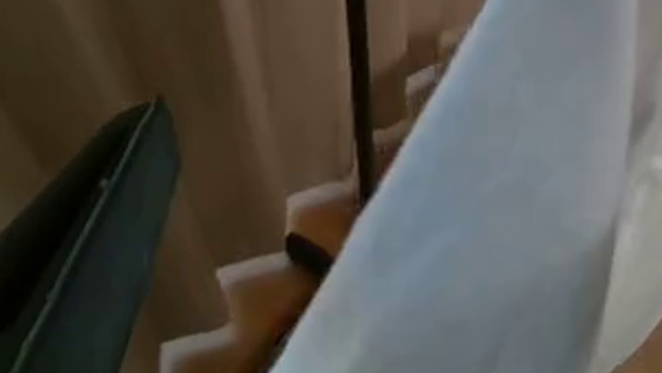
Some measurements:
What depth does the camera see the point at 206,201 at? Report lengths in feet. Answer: About 3.9 ft.
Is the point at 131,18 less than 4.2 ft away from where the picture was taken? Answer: Yes.
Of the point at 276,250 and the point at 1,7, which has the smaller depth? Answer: The point at 1,7.
